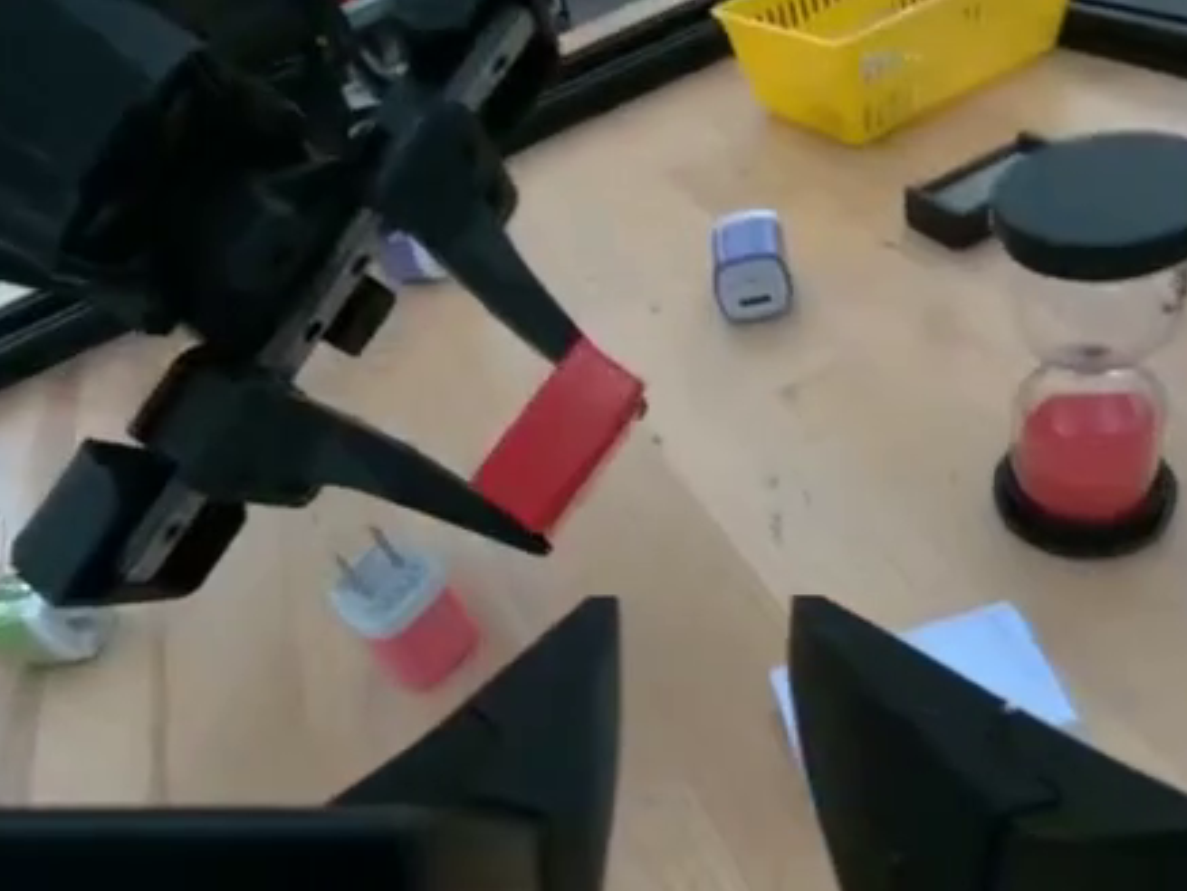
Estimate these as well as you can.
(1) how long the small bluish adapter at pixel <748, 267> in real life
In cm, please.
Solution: Somewhere around 4.4 cm.
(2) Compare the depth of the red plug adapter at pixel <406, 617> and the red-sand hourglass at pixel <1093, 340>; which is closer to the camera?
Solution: I'd say the red-sand hourglass.
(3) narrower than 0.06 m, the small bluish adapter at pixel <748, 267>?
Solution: yes
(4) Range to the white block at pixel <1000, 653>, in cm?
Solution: It's 20.8 cm away.
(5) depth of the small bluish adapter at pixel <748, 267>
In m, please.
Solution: 0.340 m, roughly.
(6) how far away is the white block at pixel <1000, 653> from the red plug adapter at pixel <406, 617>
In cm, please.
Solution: Just about 15.6 cm.
